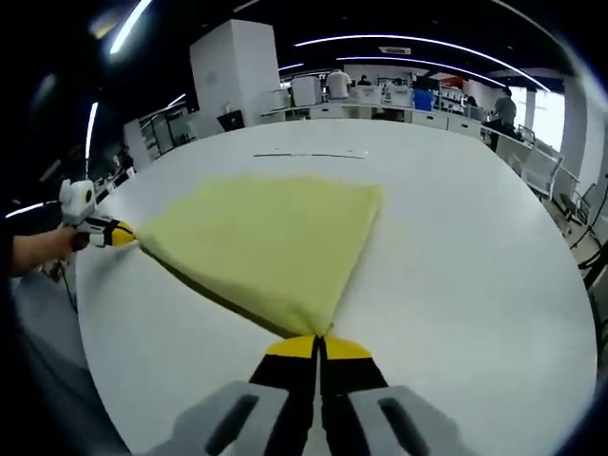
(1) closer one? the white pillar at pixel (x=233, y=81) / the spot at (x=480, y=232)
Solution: the spot at (x=480, y=232)
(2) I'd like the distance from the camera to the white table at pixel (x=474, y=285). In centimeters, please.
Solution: 13cm
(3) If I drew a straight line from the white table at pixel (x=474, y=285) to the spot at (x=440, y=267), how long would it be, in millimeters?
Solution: 39mm
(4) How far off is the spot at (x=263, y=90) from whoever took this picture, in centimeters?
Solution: 235cm
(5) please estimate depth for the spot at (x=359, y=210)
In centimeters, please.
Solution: 22cm
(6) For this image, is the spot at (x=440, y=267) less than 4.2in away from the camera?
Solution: no
